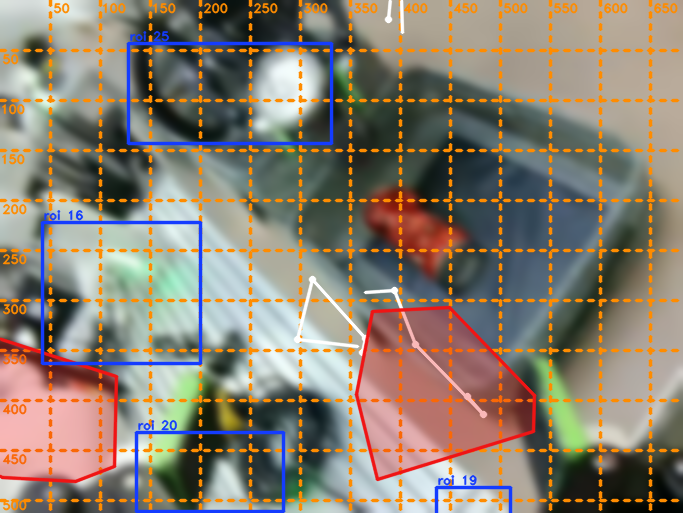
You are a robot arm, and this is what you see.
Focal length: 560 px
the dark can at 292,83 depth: 0.369 m
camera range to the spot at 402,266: 0.550 m
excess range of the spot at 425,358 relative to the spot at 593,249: 0.057 m
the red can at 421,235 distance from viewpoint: 0.495 m
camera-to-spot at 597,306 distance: 0.408 m
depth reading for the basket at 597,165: 0.433 m
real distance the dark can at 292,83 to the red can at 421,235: 0.192 m
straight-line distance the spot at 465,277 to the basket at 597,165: 0.154 m
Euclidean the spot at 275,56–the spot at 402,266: 0.257 m
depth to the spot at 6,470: 0.335 m
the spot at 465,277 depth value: 0.494 m
